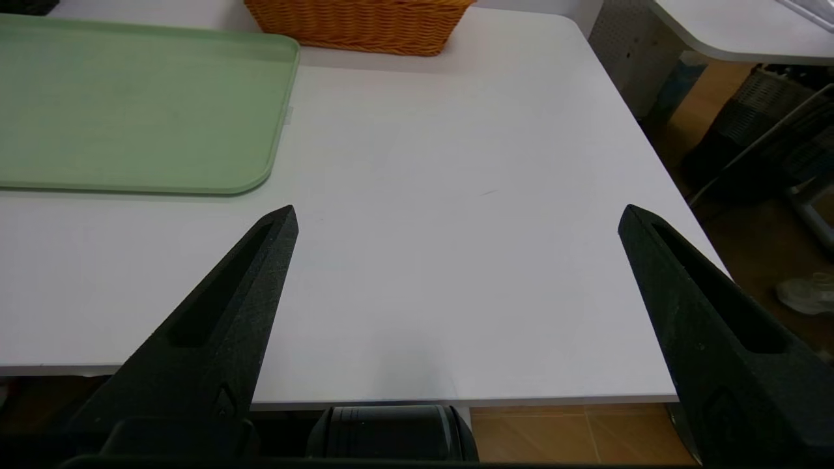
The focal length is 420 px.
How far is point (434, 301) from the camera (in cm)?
31.3
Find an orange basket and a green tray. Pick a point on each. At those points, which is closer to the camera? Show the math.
Orange basket: at (395, 27), depth ≈ 49.8 cm
Green tray: at (143, 106), depth ≈ 41.3 cm
Depths: 41.3 < 49.8
Closer: green tray
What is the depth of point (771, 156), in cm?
145.3
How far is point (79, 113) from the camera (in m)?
0.396
